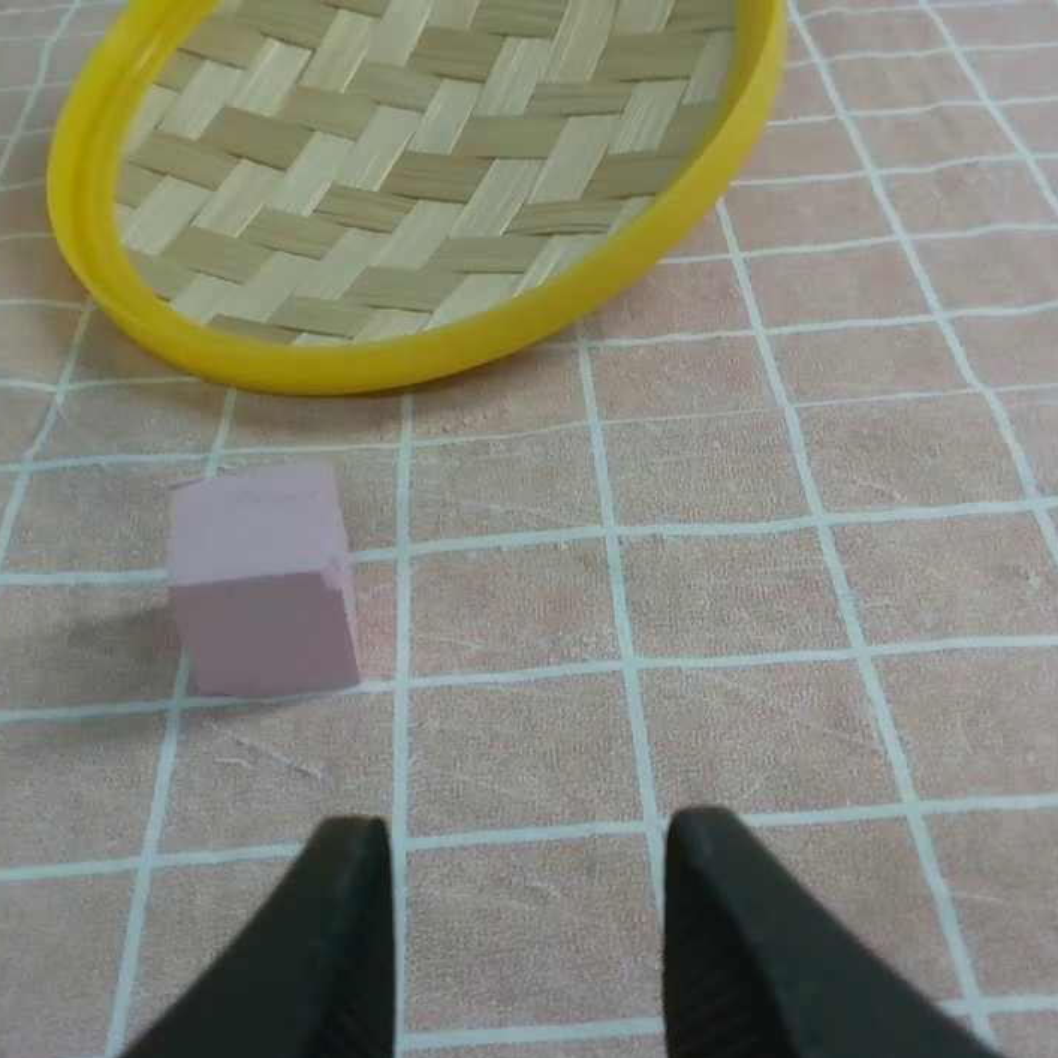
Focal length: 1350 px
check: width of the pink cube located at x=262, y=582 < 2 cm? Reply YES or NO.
NO.
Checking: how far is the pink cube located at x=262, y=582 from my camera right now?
The distance from the camera to the pink cube located at x=262, y=582 is 26.6 cm.
